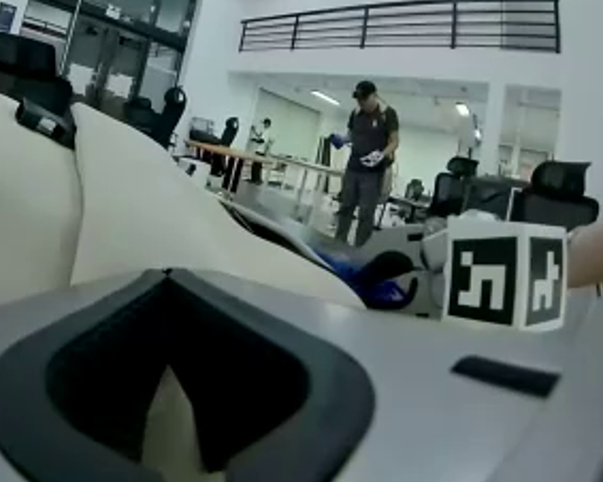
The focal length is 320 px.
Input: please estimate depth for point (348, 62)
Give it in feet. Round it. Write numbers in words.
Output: Seventeen feet
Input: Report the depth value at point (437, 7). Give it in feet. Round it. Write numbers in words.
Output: Fourteen feet
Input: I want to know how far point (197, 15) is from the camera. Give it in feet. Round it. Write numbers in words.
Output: Seventeen feet
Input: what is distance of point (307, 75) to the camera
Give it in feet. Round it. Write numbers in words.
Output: Nineteen feet
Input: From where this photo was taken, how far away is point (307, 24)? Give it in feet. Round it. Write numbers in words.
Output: Eighteen feet
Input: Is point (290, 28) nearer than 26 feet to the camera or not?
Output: Yes
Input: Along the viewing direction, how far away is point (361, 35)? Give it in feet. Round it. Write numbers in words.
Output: Sixteen feet
